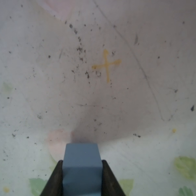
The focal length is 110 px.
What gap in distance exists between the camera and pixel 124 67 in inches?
4.18

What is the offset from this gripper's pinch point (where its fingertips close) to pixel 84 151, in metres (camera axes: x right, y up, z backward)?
(0.002, 0.011, -0.005)

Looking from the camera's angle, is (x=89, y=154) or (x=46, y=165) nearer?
(x=89, y=154)

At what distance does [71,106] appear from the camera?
105 millimetres

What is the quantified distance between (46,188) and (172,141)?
0.130 metres

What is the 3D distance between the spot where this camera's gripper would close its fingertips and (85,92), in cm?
6.2

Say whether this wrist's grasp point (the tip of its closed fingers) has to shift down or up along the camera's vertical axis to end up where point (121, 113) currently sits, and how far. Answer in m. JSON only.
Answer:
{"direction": "up", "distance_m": 0.040}

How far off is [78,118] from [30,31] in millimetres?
84

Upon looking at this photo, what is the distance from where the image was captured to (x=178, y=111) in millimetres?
123

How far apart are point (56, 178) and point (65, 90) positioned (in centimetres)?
6.6

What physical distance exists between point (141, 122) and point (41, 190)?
13.6cm

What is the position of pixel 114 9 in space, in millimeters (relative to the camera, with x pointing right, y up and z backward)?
(12, 67, -96)

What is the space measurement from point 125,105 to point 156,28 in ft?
0.219

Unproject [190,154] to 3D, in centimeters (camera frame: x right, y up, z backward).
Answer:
(10.1, -5.9, -13.6)

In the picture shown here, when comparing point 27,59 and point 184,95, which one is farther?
point 184,95

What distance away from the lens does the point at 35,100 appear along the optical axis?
99 mm

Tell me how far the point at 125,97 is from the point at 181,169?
0.354ft

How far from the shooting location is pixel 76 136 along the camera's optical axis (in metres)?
0.112

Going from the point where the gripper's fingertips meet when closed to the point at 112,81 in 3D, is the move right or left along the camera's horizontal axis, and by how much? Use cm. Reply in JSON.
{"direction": "right", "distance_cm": 2.7}

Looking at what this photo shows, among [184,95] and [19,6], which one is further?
[184,95]

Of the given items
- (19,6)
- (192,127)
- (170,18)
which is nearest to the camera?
(19,6)

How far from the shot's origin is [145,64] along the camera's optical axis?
0.357 ft

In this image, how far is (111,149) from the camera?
121mm

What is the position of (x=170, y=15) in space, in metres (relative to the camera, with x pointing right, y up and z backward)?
(0.059, 0.064, -0.104)

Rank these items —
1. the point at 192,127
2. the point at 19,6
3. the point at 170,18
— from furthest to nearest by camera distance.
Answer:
1. the point at 192,127
2. the point at 170,18
3. the point at 19,6

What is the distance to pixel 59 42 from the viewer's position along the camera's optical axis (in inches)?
3.68

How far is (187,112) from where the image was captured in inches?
4.91
